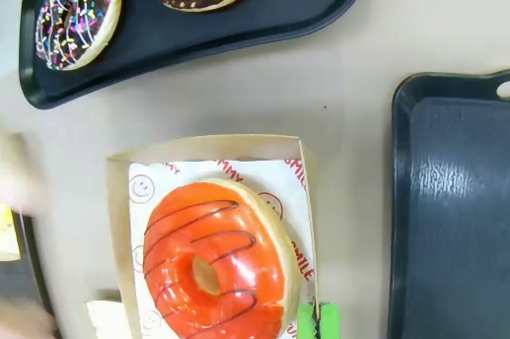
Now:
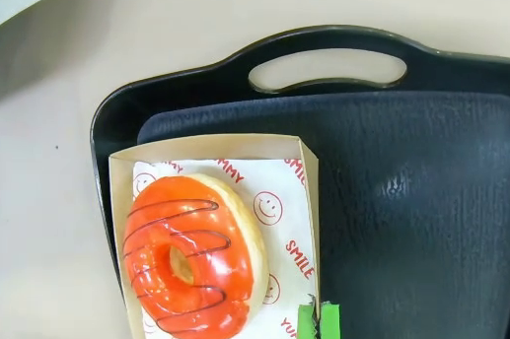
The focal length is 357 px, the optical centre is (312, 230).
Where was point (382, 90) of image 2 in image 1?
out of view
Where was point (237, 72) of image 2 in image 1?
[493, 83]
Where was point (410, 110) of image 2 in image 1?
out of view
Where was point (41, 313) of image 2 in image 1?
hidden
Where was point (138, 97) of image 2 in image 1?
[428, 84]
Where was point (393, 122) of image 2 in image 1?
out of view
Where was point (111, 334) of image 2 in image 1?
[338, 270]
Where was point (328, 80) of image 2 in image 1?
out of view
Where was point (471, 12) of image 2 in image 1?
out of view
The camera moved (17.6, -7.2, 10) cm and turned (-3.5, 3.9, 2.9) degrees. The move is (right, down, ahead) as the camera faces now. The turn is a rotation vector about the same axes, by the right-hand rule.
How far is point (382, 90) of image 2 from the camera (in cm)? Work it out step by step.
Same point in image 1: out of view, so can't triangulate
Estimated depth ≈ 19.0 cm
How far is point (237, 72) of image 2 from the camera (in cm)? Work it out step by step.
Same point in image 1: (493, 83)
Lens distortion: too large to triangulate
Estimated depth ≈ 17.3 cm
